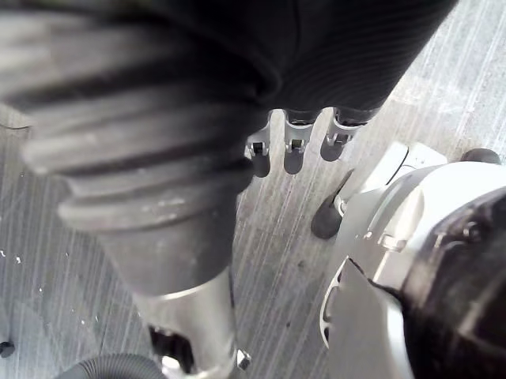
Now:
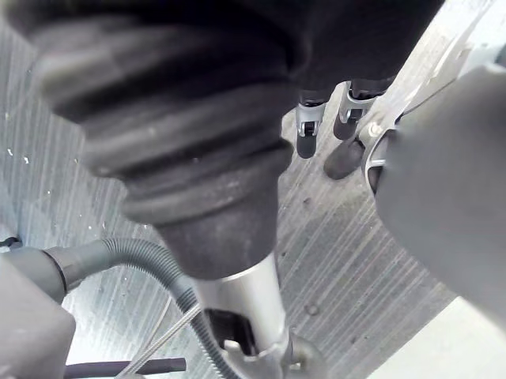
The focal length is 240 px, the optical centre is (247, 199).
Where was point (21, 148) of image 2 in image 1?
[13, 249]
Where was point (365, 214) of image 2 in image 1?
hidden
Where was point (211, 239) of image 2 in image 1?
moved
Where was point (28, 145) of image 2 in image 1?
[20, 245]
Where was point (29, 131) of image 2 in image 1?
[21, 231]
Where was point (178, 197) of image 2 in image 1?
moved
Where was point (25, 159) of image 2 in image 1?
[17, 258]
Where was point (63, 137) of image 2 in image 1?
[54, 233]
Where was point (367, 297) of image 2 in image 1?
hidden
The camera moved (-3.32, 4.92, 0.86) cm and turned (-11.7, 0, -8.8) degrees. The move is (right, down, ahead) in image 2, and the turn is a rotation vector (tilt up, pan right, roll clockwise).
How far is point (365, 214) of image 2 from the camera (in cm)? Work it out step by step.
Match in image 1: hidden, so can't triangulate
Depth by eye ≈ 56.5 cm
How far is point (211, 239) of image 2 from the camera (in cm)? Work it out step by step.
Match in image 1: it moved, so can't triangulate
Depth by eye ≈ 5.5 cm
